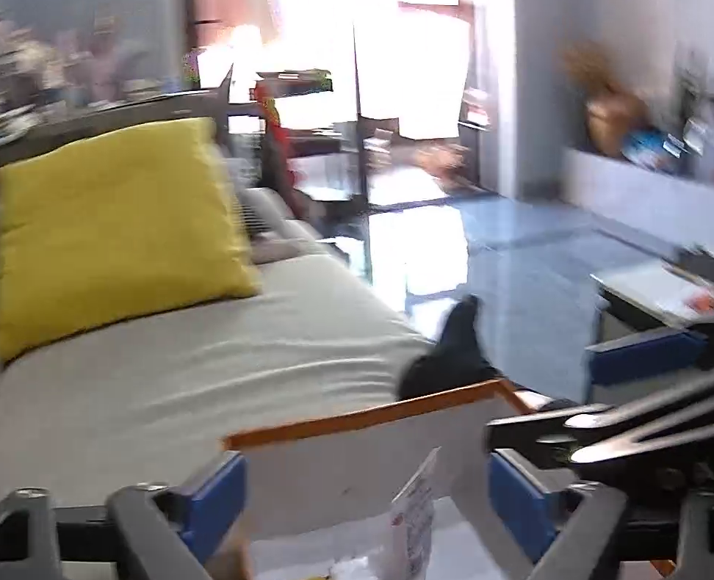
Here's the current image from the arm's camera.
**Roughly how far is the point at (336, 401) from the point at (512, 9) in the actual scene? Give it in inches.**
101.2 inches.

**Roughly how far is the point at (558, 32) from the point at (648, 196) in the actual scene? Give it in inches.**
40.0 inches.

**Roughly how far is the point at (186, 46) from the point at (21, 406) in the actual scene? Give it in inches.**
79.5 inches.

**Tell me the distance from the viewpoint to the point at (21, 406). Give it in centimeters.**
58.8 centimeters.

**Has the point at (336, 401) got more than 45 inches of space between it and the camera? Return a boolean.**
False

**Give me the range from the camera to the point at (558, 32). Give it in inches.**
99.4 inches.

